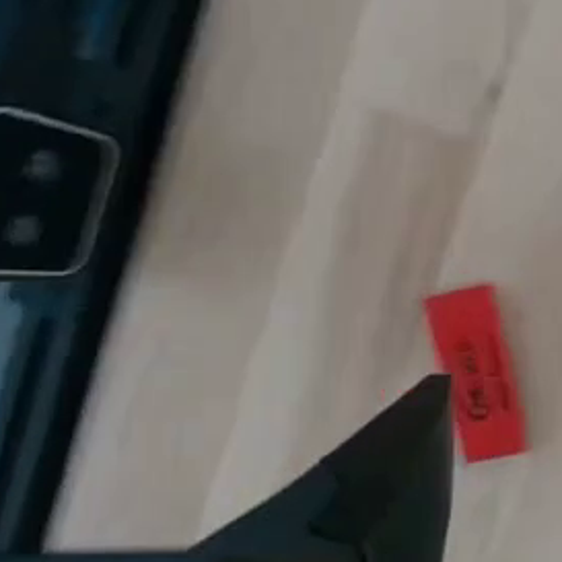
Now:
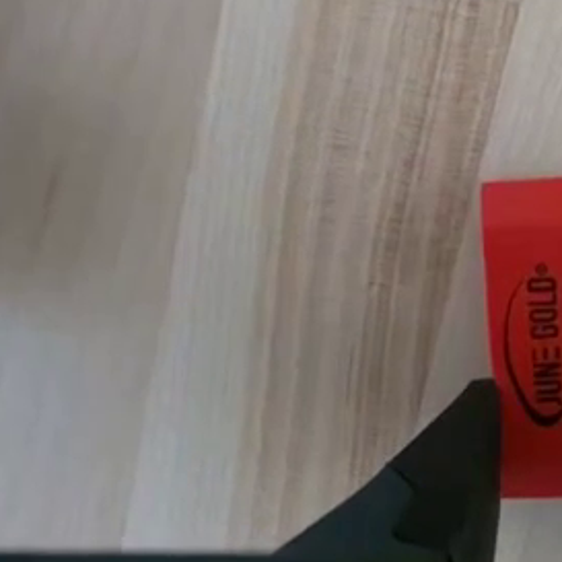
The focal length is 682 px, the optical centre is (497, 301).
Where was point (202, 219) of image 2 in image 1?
[298, 247]
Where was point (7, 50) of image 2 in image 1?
[205, 146]
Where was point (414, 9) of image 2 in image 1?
[424, 149]
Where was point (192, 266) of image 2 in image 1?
[288, 272]
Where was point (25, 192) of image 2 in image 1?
[203, 222]
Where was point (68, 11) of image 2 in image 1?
[242, 129]
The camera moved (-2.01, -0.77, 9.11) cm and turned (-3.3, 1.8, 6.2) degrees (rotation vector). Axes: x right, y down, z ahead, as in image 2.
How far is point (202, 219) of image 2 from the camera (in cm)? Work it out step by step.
Same point in image 1: (298, 247)
Lens distortion: small
Without the rotation = (298, 247) rotated by (3.3, -1.8, -6.2) degrees = (267, 230)
Parallax in x = 267 − 202 = 65 px
Pixels from centre = 267 − 497 = -230 px
Depth = (focal length × move right − pixels from centre × move ahead) / parallax = (682 × (-2.01) − (-230) × 9.11) / 65 = (-1370.82 − (-2095.3)) / 65 = 724.48 / 65 = 11.1 cm
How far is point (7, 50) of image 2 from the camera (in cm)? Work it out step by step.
Same point in image 1: (205, 146)
Lens distortion: too large to triangulate
Estimated depth ≈ 11.1 cm
